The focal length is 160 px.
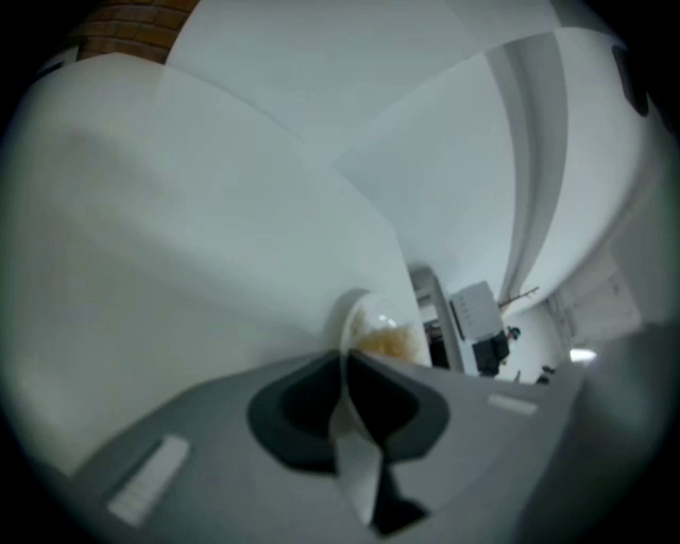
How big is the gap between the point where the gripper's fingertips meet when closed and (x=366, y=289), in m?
0.08

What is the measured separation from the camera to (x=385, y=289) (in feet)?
0.73

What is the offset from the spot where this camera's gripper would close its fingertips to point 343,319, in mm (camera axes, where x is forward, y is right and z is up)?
(30, -6, 11)

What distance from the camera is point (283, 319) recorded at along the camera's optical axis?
0.319 ft

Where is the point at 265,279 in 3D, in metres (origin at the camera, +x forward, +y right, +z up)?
(0.099, -0.050, -0.005)

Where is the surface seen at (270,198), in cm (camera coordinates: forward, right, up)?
(13.1, -6.4, 6.7)

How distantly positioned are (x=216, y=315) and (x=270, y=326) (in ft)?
0.10

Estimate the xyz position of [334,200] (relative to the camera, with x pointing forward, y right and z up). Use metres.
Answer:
(0.223, -0.010, 0.105)

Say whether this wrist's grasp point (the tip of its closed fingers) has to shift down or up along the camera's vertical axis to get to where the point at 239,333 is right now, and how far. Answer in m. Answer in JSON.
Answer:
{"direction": "up", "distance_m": 0.020}

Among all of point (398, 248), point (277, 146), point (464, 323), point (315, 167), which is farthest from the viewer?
point (464, 323)

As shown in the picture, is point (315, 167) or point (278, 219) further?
point (315, 167)

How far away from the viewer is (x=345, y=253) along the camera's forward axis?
0.18 m

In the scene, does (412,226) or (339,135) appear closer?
(339,135)

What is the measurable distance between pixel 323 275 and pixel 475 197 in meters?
0.76

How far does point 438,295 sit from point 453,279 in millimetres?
544

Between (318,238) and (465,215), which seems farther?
(465,215)

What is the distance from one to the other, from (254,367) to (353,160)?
0.53 meters

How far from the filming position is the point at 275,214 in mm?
129

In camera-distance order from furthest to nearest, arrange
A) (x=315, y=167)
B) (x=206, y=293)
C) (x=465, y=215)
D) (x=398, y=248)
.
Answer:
(x=465, y=215) > (x=398, y=248) > (x=315, y=167) > (x=206, y=293)

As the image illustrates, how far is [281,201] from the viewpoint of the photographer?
0.14 metres

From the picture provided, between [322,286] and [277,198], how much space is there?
3.68 inches

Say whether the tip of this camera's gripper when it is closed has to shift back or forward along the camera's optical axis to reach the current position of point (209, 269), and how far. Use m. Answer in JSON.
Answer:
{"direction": "back", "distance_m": 0.035}

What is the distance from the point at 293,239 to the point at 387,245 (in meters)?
0.22

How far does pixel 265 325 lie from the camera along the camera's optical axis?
0.09m

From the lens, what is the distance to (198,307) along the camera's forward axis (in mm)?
64

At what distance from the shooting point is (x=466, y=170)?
0.43 metres

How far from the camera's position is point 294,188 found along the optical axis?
6.46 inches
